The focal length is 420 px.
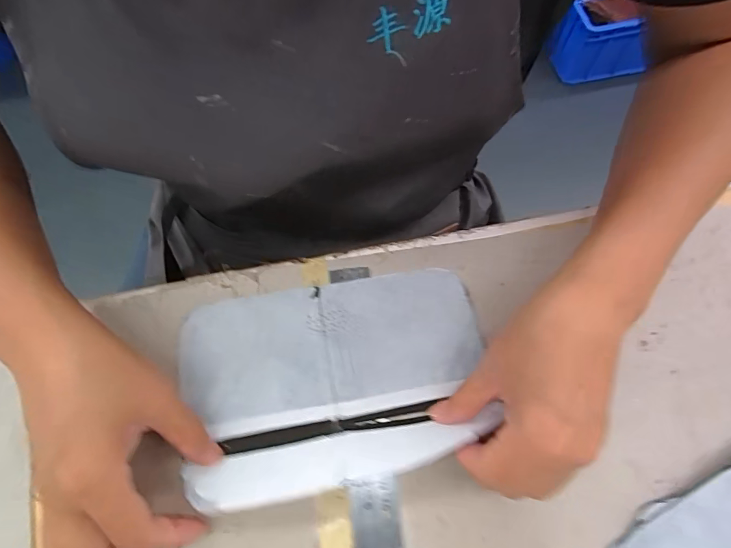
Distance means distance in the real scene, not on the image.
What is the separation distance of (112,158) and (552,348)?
0.864 ft

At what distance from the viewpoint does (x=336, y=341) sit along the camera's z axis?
28.6 centimetres

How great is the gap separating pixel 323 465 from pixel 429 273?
144 mm

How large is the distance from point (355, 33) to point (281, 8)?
0.034m

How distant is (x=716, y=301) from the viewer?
0.299 m

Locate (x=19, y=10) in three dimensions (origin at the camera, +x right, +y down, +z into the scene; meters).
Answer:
(-0.160, -0.122, 0.196)

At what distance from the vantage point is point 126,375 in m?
0.224

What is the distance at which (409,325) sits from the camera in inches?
11.48

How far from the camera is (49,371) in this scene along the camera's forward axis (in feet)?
0.694

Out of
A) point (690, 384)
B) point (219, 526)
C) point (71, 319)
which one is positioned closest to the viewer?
point (71, 319)

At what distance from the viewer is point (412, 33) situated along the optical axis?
198mm

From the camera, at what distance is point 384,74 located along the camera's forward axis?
8.37 inches

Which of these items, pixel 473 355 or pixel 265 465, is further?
pixel 473 355

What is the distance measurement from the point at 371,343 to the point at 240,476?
11.3cm

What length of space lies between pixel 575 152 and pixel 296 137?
363mm

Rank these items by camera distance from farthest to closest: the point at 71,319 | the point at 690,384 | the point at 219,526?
1. the point at 690,384
2. the point at 219,526
3. the point at 71,319

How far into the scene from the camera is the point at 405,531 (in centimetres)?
25.1

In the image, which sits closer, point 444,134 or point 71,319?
point 71,319

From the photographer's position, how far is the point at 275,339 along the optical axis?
11.38 inches

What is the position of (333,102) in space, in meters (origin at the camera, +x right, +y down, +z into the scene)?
(-0.017, -0.090, 0.223)

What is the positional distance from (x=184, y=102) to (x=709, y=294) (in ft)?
1.189

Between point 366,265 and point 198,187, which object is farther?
point 366,265

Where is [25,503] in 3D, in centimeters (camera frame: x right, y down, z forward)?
(-20.3, 13.7, 25.2)
